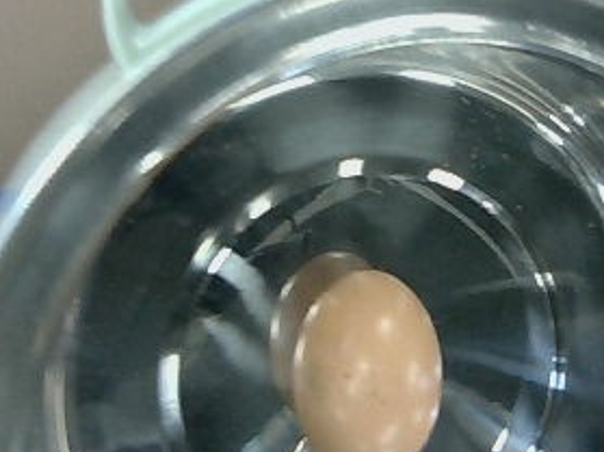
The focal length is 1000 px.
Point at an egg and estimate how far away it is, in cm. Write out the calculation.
Location: (353, 340)
Edges: (286, 402), (432, 326)
Apparent size = √((432 - 286)² + (402 - 326)²) = 165 px
Real size ≈ 4.8 cm
Depth = focal length · real size / apparent size = 1000 · 4.8 / 165 = 29.1 cm
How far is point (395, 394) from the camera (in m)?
0.270
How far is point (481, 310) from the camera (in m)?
0.330
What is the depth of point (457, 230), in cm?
32.5
